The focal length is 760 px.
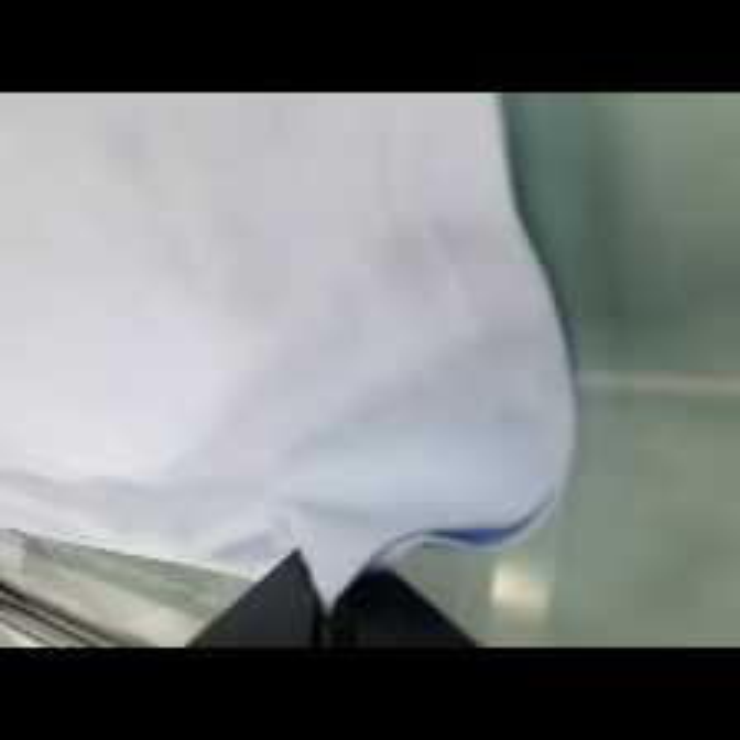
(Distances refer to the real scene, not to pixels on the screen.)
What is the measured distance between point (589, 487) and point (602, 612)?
0.137 ft

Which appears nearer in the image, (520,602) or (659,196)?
(659,196)

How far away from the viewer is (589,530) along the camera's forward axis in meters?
0.178

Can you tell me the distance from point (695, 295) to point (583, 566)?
0.082m

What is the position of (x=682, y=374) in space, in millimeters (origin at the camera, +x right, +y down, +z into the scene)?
(66, -7, 140)

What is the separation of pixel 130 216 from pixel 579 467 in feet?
0.429

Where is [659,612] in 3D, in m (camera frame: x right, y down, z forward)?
(0.080, 0.048, 0.181)

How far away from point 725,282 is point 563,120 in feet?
0.123

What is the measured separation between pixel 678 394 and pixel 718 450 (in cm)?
1.4

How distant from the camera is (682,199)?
120mm

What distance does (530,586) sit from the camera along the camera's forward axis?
0.664ft

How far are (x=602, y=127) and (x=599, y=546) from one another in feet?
0.326

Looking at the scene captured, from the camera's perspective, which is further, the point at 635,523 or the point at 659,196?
the point at 635,523

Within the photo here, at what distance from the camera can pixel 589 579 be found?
0.188 meters

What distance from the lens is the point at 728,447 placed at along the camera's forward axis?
0.144 meters

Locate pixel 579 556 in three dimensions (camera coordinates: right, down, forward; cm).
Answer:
(6.3, 3.6, 18.5)

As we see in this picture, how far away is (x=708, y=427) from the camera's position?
0.471 feet

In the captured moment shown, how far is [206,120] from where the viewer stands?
166 millimetres

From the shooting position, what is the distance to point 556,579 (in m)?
0.195

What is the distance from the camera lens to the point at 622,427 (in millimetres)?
155

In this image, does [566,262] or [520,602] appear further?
[520,602]
